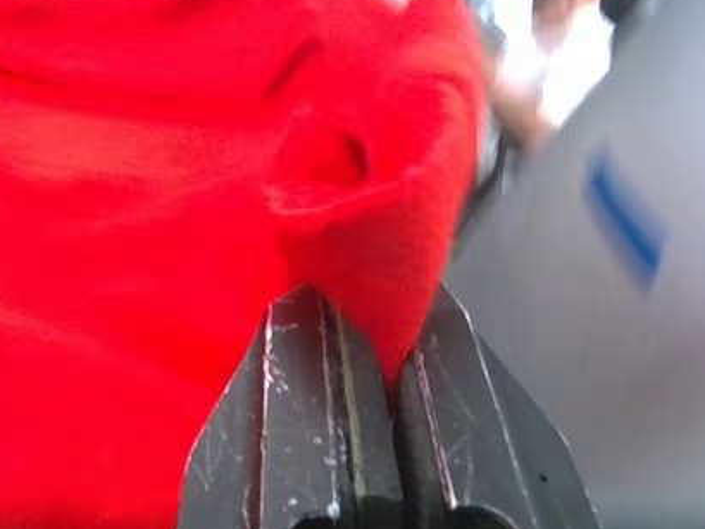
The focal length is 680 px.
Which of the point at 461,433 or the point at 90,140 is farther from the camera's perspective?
the point at 90,140

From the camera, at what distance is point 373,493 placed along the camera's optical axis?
0.058 m

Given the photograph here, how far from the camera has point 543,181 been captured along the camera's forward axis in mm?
247

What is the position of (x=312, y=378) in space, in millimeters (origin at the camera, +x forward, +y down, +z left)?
(67, 11, 4)

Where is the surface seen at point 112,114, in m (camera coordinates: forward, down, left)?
(0.192, -0.044, 0.070)

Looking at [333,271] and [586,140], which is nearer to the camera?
[333,271]

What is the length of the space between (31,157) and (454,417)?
142mm

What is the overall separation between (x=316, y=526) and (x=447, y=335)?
0.080 feet

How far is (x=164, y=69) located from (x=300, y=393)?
6.44 inches

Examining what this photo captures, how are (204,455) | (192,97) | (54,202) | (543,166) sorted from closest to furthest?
(204,455) < (54,202) < (192,97) < (543,166)

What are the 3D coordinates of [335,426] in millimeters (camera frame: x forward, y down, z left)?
(63, 15, 2)

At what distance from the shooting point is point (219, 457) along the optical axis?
0.061 metres

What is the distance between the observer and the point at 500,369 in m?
0.069

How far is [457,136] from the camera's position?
77 millimetres

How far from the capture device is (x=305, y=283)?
77 mm

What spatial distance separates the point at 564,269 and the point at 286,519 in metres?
0.185

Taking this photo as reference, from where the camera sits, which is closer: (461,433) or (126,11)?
(461,433)

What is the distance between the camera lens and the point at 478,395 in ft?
0.217

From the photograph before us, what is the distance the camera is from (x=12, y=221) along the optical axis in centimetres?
14.6

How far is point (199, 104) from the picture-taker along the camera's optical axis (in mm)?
199

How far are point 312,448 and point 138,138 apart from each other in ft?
0.475

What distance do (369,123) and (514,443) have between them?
0.146 feet

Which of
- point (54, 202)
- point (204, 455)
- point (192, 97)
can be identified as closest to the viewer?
point (204, 455)
